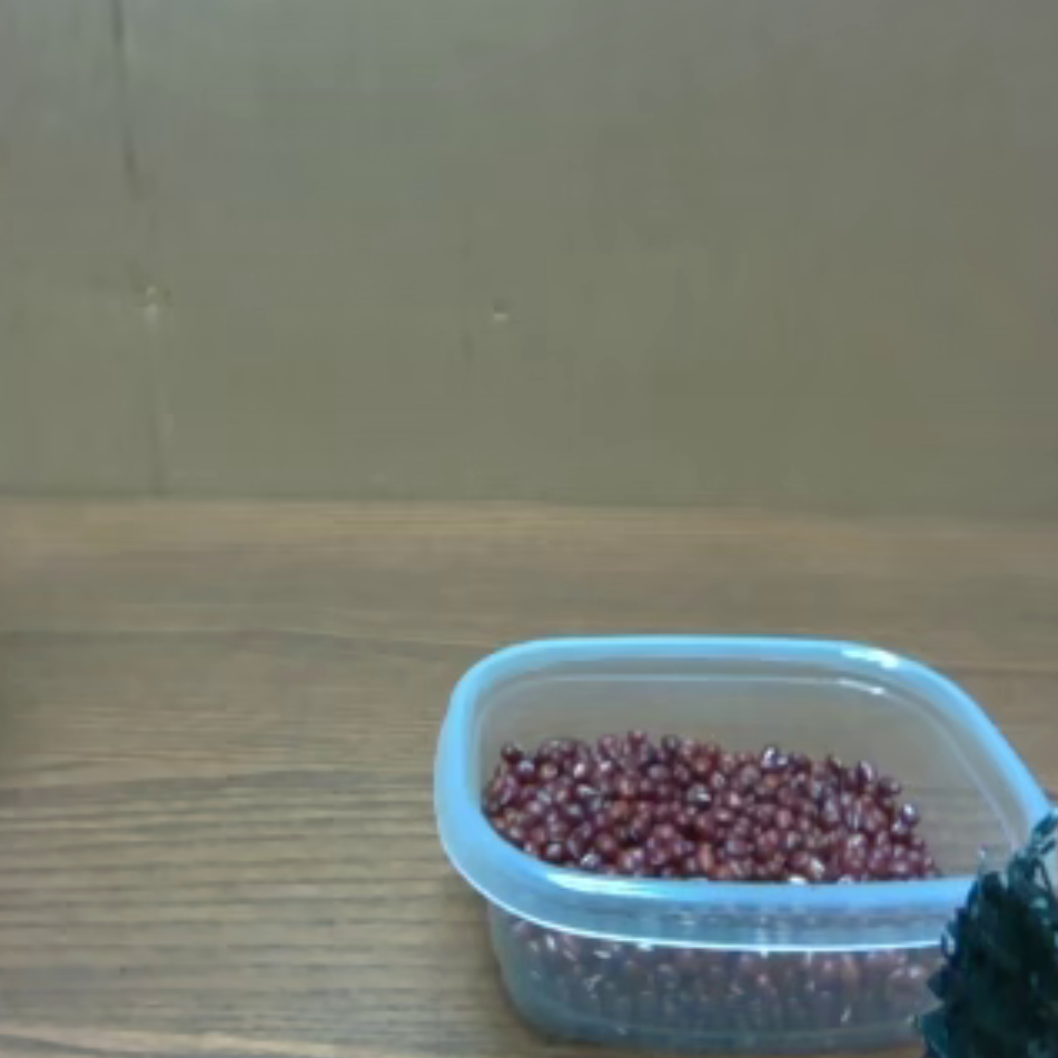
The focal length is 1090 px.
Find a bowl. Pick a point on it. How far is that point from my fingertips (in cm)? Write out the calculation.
Where the fingertips would meet: pixel (430, 926), depth ≈ 9.5 cm
Bowl: pixel (675, 966), depth ≈ 26.1 cm
Ahead = object depth − fingertip depth = 26.1 − 9.5 = 16.6 cm
Right of the fingertips ≈ 5.9 cm
Down from the fingertips ≈ 7.1 cm
Straight-line distance = √(ahead² + right² + down²) = √(16.6² + 5.9² + 7.1²) = 19.0 cm
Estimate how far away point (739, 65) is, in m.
0.527
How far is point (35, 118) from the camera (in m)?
0.550
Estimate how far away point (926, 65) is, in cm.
52.3
